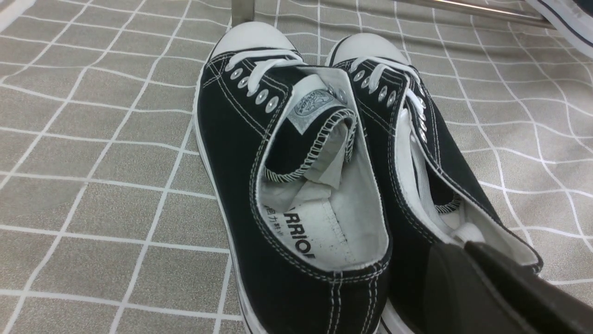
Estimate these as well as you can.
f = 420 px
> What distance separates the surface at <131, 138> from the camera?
The camera is 29.0 cm from the surface at <131, 138>.
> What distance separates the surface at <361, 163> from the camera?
The camera is 21.4 cm from the surface at <361, 163>.
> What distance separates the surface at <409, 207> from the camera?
The camera is 19.2 cm from the surface at <409, 207>.
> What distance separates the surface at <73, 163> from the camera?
The camera is 26.8 cm from the surface at <73, 163>.
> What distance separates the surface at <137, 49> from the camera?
The camera is 36.7 cm from the surface at <137, 49>.
